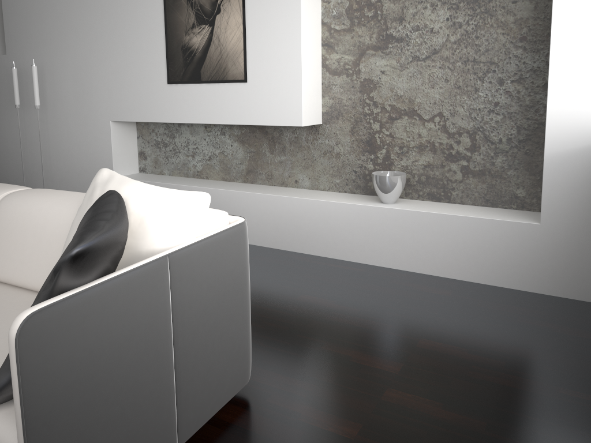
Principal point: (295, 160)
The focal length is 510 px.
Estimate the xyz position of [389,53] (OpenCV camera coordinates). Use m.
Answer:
(0.61, -0.69, 3.30)

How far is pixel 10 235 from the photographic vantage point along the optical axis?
2.00 metres

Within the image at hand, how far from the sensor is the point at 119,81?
13.7 feet

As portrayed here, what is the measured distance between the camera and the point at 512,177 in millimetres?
3015

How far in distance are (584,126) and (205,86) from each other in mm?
2442

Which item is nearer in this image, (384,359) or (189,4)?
(384,359)

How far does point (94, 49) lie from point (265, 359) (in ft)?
10.4

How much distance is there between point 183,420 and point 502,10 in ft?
8.70

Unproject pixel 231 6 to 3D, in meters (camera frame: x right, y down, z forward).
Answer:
(-0.44, -1.07, 3.52)

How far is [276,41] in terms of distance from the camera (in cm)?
338

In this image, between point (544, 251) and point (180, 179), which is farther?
point (180, 179)

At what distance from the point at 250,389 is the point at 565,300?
1.76 meters

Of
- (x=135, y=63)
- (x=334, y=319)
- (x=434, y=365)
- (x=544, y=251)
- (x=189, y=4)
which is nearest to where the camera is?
(x=434, y=365)

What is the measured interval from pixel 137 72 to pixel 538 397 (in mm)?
3458

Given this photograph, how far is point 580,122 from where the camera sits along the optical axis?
2562 mm

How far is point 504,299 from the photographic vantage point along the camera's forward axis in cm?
269

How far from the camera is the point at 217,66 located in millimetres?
3645

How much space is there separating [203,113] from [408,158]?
153cm

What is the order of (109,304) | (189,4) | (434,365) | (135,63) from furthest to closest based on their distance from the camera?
1. (135,63)
2. (189,4)
3. (434,365)
4. (109,304)

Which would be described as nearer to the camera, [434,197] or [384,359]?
[384,359]

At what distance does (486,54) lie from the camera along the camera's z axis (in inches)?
118

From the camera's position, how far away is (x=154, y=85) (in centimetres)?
398

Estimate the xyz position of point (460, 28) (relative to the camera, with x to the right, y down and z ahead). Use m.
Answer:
(0.99, -0.79, 3.06)
